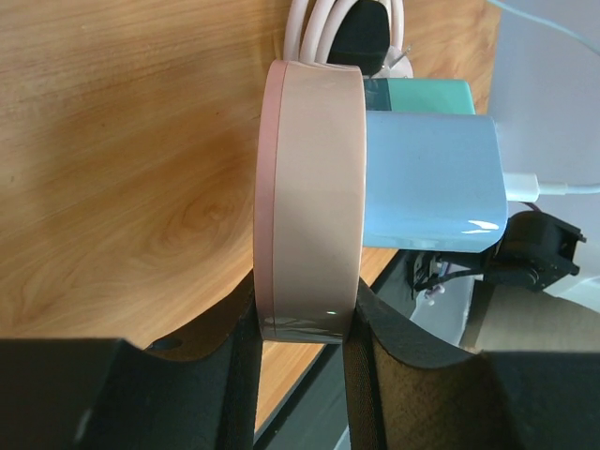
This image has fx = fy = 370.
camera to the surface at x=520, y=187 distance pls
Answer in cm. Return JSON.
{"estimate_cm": 12.3}
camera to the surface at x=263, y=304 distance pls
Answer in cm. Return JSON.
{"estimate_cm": 10.0}
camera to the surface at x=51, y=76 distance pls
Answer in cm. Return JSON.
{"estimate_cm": 10.7}
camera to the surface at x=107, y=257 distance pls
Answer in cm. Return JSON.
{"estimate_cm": 13.4}
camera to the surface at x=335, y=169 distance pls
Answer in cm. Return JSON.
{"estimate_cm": 8.9}
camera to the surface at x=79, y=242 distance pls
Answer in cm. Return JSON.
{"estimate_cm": 12.4}
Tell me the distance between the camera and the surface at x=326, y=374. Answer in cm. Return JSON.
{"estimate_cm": 31.6}
